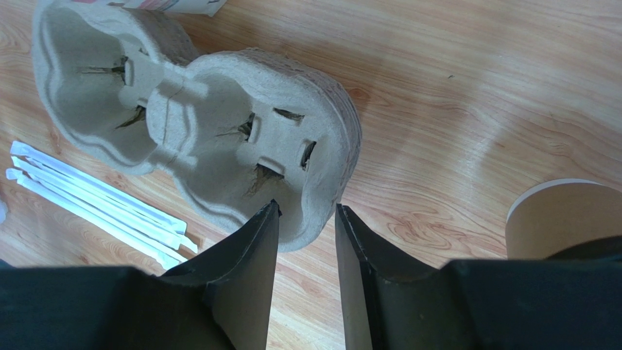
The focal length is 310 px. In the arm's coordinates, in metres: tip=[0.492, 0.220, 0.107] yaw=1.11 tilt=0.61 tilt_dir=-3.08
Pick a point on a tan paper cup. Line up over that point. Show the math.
Tan paper cup: at (564, 214)
Where the gripper would land: (312, 201)
Offset right in the image ≈ 0.116 m
Offset up in the image ≈ -0.002 m
Image right, in the arm's axes = (cos(yaw), sin(yaw)) = (cos(1.11), sin(1.11)) = (0.445, 0.896)
Image up, in the arm's axes = (-sin(yaw), cos(yaw)) = (-0.896, 0.445)
Move = offset right × image right + offset up × image up = 0.116 × (0.445, 0.896) + (-0.002) × (-0.896, 0.445) = (0.053, 0.103) m
New position = tip + move = (0.492, 0.220) + (0.053, 0.103) = (0.545, 0.323) m
Length of the move = √(0.053² + 0.103²) = 0.116 m
Lined up to begin with (within 0.02 m)? 0.116 ≥ 0.02, so no
